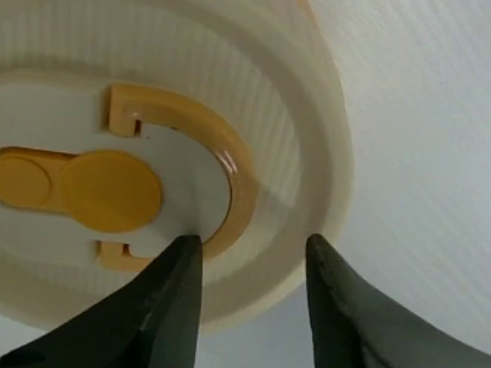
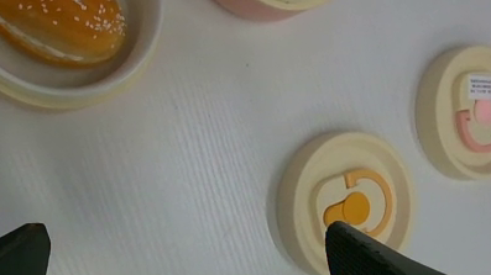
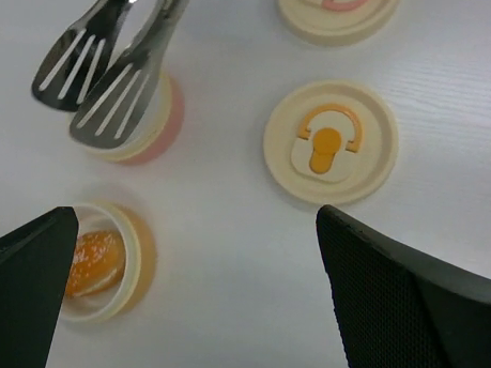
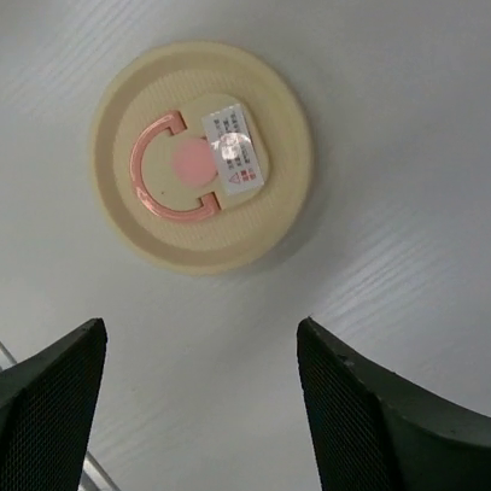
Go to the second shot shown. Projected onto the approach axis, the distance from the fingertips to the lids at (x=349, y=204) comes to 131mm.
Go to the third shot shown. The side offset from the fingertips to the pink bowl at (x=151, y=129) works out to 40mm to the left.
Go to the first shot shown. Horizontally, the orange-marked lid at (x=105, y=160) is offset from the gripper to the left.
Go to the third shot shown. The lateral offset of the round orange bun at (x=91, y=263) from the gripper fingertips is 93mm to the left.
